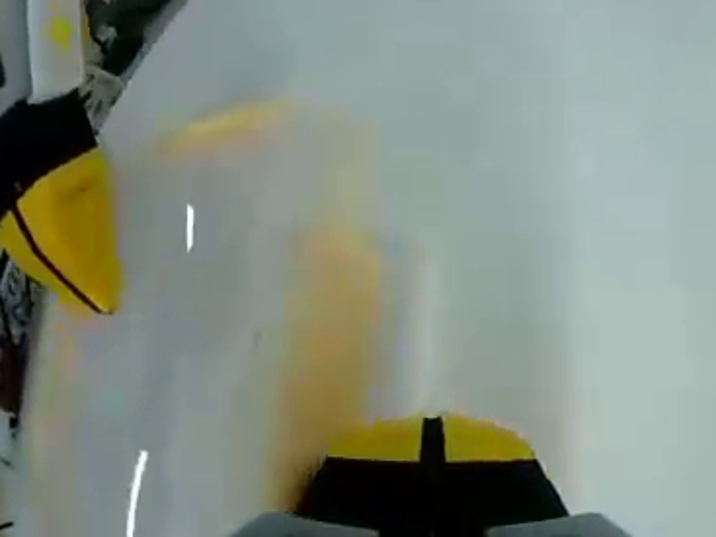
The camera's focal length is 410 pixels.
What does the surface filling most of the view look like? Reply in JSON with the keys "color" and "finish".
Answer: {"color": "pale grey-white", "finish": "smooth and shiny"}
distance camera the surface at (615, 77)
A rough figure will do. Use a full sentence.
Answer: The distance from the camera to the surface at (615, 77) is 161mm.
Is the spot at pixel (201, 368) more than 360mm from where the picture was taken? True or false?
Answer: False
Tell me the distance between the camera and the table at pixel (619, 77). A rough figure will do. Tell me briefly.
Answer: The depth of the table at pixel (619, 77) is 160mm.
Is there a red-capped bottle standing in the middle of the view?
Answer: No, there isn't one.
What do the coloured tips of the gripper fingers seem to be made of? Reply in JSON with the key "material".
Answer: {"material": "soft plastic or rubber"}
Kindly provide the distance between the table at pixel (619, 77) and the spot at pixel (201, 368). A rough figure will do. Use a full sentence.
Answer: From the table at pixel (619, 77) to the spot at pixel (201, 368) it is 257mm.
